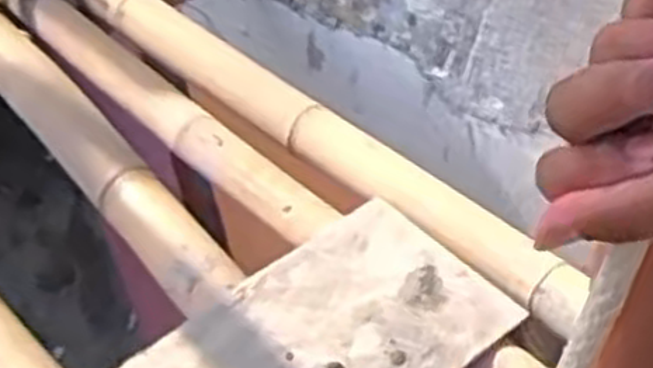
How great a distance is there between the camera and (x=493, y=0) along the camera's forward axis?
128.0 cm

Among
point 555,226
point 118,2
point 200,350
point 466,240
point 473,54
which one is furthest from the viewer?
point 118,2

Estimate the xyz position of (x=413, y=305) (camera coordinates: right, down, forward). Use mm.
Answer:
(90, 126, 1042)

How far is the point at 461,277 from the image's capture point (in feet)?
3.47

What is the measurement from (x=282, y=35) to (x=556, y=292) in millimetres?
842

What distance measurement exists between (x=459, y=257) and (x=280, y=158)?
0.939 feet

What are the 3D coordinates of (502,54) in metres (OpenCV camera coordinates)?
(0.229, -0.168, 1.317)

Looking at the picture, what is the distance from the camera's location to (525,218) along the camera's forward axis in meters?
1.37

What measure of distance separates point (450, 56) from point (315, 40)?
0.32 m

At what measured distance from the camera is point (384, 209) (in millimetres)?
1159

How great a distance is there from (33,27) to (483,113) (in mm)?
642

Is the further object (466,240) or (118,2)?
(118,2)

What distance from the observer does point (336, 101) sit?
170.0 cm

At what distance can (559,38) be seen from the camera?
1212 millimetres

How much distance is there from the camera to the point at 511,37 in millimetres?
1286

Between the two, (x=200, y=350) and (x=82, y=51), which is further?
(x=82, y=51)

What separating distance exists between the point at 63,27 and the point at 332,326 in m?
0.69

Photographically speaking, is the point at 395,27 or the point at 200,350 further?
the point at 395,27

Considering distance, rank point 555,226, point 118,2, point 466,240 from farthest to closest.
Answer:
point 118,2, point 466,240, point 555,226

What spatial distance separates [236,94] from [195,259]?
292mm

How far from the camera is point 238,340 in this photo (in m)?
1.02

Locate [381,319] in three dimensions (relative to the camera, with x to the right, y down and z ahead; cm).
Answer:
(5.6, 13.9, 103.3)

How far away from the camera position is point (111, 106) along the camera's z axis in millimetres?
1371
